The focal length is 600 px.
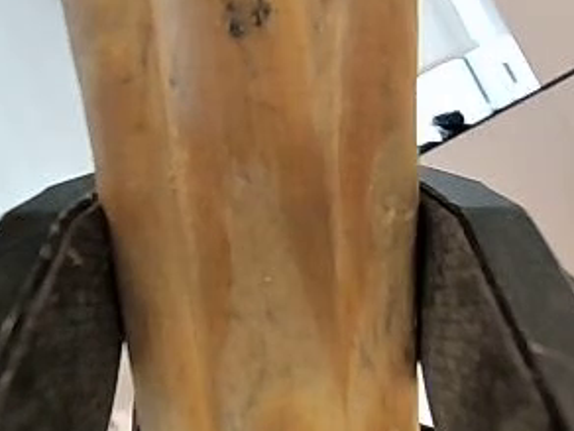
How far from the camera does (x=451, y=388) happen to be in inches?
2.78

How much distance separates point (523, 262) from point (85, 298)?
0.160ft

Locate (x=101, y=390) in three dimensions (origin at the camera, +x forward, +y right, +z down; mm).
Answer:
(74, -23, 21)

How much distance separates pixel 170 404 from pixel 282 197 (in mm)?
33

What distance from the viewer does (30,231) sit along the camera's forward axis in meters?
0.068

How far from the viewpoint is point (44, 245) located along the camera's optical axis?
6.5 cm

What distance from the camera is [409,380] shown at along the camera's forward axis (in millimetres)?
81

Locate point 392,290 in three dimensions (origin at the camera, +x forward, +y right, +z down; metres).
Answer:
(0.077, 0.013, 0.009)

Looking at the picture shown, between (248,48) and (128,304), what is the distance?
3.6 centimetres

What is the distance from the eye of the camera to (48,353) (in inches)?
2.45

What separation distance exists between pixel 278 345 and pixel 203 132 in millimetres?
29

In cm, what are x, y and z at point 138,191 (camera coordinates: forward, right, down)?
(7.2, -1.8, -0.3)

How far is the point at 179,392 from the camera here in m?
0.081

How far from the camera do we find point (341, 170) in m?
0.072

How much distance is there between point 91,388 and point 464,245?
47 mm

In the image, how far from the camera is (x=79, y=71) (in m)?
0.069

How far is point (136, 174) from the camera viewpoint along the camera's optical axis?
2.80 inches

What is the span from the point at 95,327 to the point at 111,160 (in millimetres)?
20
